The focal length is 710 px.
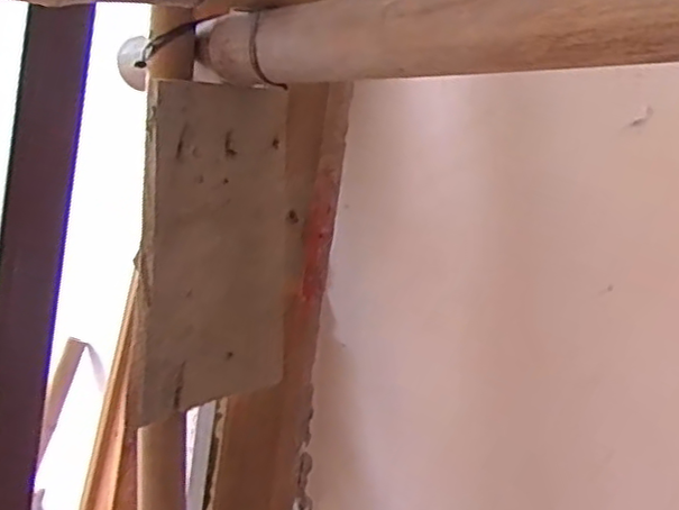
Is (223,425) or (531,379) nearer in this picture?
(223,425)

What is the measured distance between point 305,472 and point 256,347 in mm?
538

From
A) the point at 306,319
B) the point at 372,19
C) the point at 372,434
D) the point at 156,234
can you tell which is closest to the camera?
the point at 372,19

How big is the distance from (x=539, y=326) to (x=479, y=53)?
49.7cm

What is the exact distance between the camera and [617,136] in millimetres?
728

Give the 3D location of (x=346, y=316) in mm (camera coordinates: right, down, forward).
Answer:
(10, 93, 1075)

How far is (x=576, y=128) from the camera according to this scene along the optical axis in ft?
2.464

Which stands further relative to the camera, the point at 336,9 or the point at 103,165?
the point at 103,165

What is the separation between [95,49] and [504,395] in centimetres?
106.5

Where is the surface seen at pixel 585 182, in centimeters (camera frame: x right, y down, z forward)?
(25.9, -7.6, 75.7)

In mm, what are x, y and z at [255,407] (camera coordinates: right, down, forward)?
(-92, 166, 764)

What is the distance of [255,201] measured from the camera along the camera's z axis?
675 millimetres

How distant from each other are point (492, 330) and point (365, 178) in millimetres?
261

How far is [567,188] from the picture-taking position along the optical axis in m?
0.773

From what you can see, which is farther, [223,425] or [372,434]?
[372,434]

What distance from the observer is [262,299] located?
0.697m

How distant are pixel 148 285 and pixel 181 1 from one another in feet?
0.757

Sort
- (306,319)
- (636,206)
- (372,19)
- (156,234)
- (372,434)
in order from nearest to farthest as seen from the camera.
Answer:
(372,19)
(156,234)
(636,206)
(306,319)
(372,434)

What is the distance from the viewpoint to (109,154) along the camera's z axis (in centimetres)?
158.9

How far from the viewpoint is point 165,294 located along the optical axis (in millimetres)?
602

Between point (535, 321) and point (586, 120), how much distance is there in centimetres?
24.6

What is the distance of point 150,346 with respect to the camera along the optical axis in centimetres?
59.4

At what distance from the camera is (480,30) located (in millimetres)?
415
